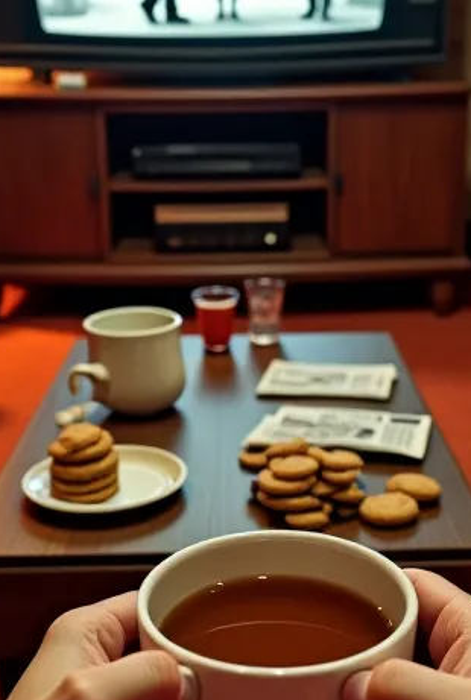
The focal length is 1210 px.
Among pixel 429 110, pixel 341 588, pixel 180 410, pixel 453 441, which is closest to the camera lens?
pixel 341 588

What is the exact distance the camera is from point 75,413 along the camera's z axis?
5.42 ft

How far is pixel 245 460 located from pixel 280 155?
2.14 m

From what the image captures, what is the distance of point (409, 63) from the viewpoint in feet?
11.9

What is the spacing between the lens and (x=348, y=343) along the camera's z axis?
7.13 feet

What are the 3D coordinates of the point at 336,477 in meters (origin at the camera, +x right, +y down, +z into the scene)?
(0.12, 0.16, 1.49)

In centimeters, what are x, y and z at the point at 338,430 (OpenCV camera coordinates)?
(15, 11, 172)

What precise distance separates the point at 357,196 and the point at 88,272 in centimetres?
83

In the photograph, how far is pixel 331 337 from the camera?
2209 millimetres

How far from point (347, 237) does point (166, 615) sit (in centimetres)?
310

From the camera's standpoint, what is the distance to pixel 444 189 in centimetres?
358

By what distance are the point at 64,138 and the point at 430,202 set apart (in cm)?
109

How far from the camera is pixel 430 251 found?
11.9 ft

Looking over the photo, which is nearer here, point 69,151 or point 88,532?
point 88,532

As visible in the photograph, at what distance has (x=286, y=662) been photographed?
542mm

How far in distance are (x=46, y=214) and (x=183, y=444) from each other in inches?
79.1

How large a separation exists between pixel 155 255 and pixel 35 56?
0.69m

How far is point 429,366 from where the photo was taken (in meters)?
3.14

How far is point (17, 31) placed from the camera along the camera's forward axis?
362 centimetres

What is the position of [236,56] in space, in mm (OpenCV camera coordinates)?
(2, -869, 3590)

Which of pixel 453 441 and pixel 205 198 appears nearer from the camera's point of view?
pixel 453 441

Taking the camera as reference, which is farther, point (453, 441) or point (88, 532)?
point (453, 441)

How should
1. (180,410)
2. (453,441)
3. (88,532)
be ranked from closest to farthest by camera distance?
(88,532) → (180,410) → (453,441)
